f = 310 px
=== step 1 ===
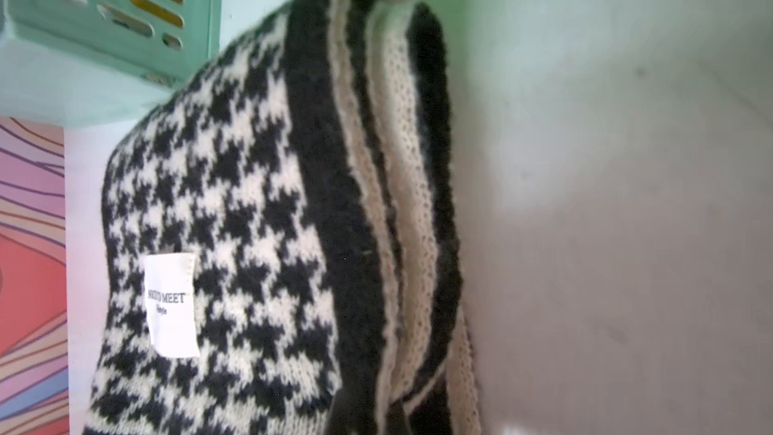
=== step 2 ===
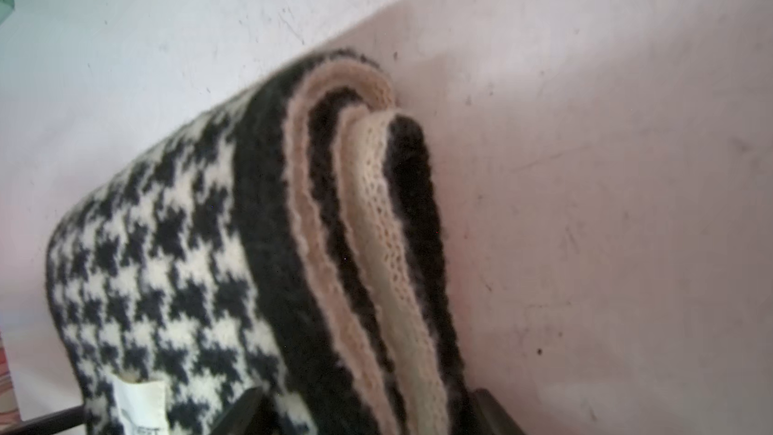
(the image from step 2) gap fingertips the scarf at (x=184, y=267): 0.070 m.
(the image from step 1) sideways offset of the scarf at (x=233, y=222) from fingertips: 0.056 m left.
